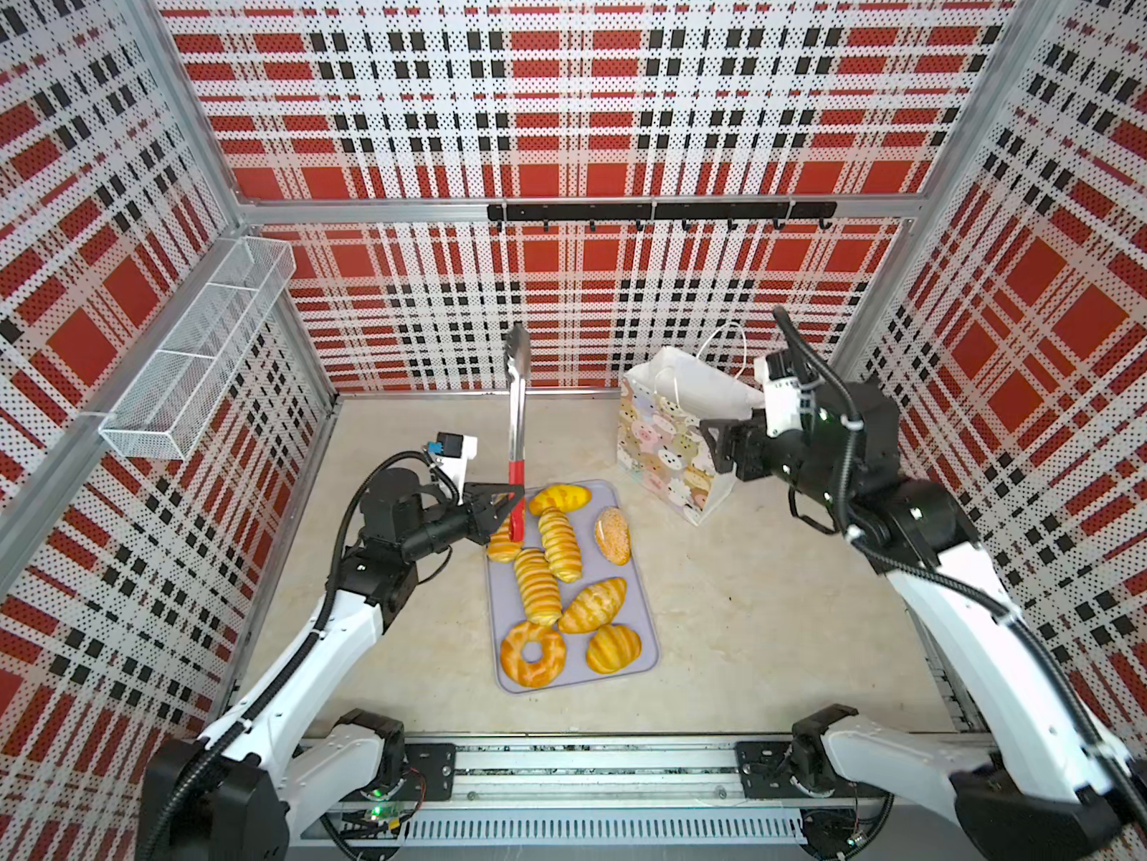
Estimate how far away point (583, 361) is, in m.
1.241
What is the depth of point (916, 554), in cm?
42.6
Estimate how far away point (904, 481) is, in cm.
49.5
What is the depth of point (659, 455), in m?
0.956
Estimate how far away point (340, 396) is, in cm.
126.3
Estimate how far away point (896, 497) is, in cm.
45.8
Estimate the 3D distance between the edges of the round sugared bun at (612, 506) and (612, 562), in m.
0.103
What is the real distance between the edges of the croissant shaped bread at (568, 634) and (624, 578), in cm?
13.2
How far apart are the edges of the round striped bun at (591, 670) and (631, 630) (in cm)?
8.9
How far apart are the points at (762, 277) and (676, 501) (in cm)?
48.0
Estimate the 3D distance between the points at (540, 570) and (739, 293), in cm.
68.8
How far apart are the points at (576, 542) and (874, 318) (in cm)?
75.3
